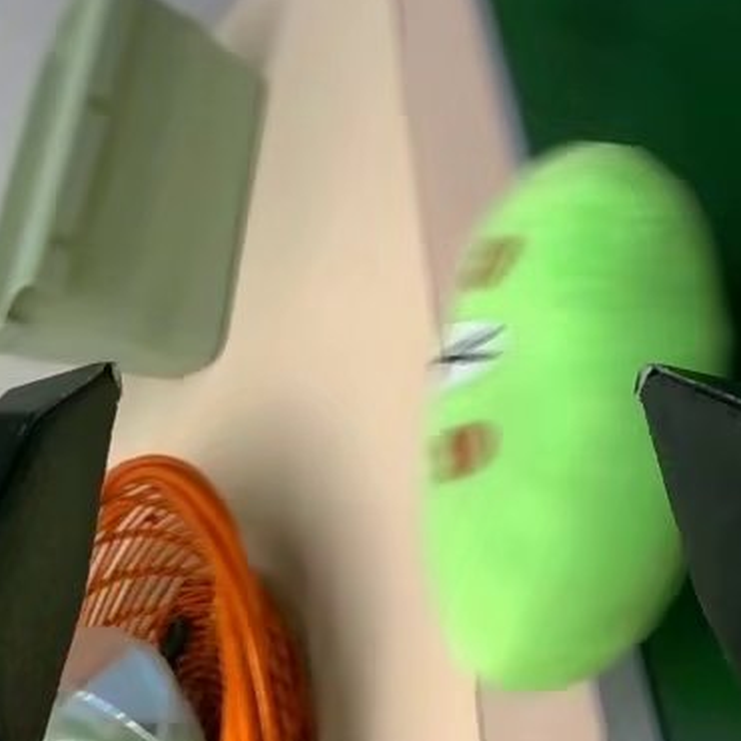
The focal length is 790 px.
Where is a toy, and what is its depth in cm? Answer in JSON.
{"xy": [572, 442], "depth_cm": 15.0}
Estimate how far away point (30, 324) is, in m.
0.437
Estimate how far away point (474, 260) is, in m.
0.196
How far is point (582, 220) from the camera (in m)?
0.162
